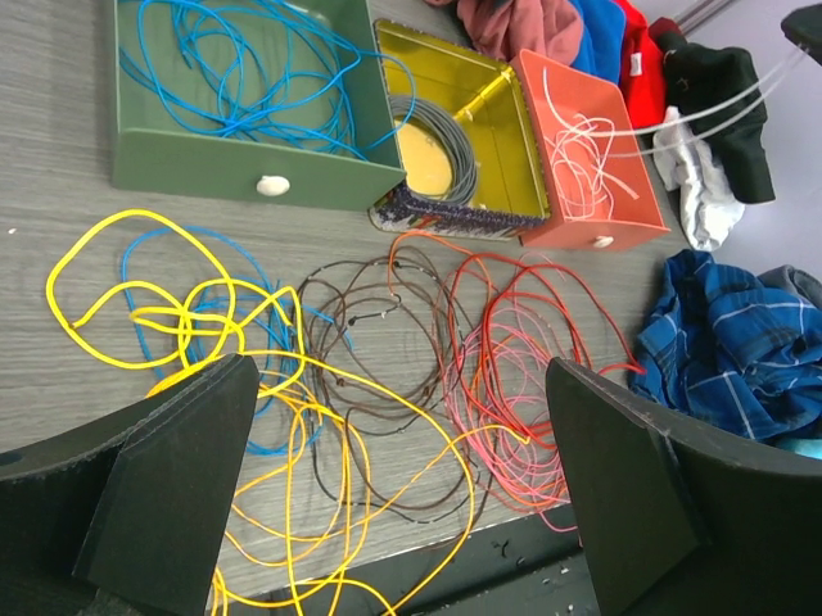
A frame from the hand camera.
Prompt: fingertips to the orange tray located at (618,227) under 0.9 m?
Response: yes

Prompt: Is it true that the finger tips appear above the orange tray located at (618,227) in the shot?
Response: no

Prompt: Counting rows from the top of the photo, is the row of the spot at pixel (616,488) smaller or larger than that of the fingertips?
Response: larger

